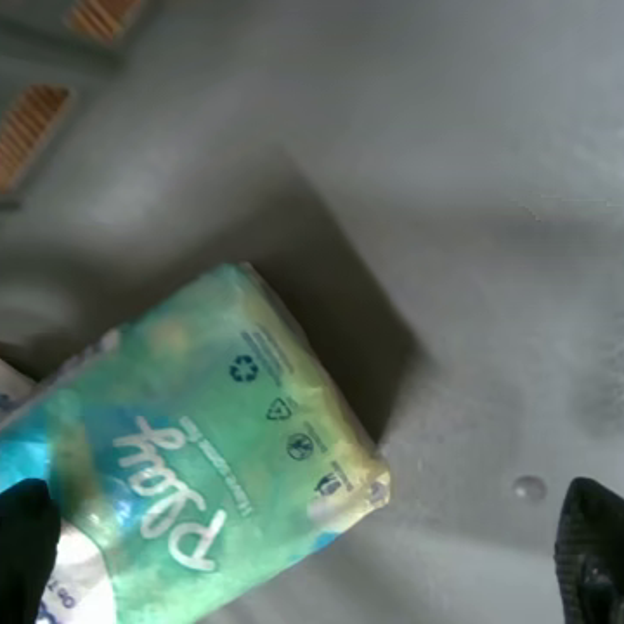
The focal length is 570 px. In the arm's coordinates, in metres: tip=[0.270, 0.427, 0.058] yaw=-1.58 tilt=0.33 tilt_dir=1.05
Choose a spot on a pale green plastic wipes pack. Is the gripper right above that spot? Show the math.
Pale green plastic wipes pack: pixel (193, 441)
Going straight down, the gripper lands at: (279, 506)
Error right in the picture ≈ -0.015 m
Error up in the picture ≈ 0.011 m
Picture right, in the arm's axes = (cos(yaw), sin(yaw)) = (cos(-1.58), sin(-1.58)) = (-0.009, -1.000)
Picture up, in the arm's axes = (-sin(yaw), cos(yaw)) = (1.000, -0.009)
Move = error right × picture right + error up × picture up = -0.015 × (-0.009, -1.000) + 0.011 × (1.000, -0.009) = (0.011, 0.015) m
New position = tip + move = (0.270, 0.427) + (0.011, 0.015) = (0.281, 0.442) m
Distance to move = √(0.011² + 0.015²) = 0.019 m
Lined up (within 0.02 m)? 0.019 < 0.02, so yes
